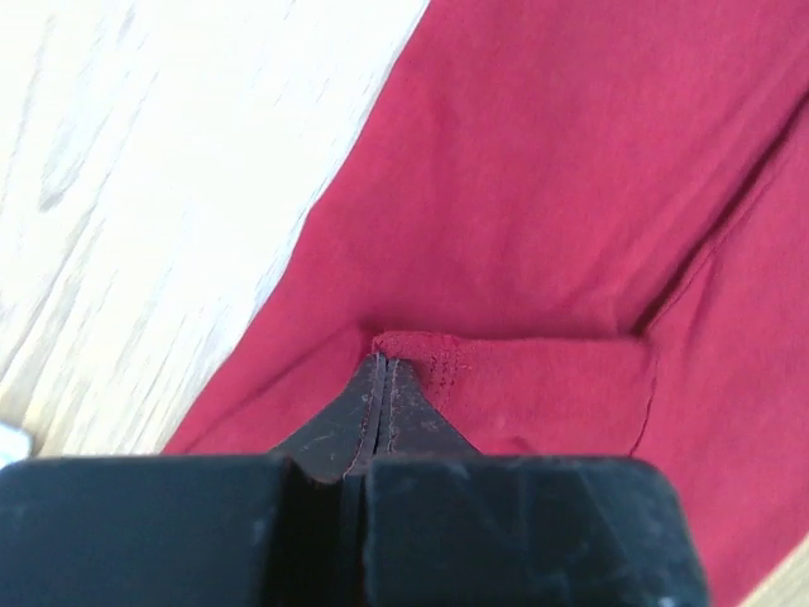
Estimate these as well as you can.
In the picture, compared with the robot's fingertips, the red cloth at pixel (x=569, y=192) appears higher.
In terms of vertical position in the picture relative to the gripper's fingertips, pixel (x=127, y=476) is further down.
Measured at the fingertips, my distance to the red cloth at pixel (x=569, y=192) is 9.4 cm.
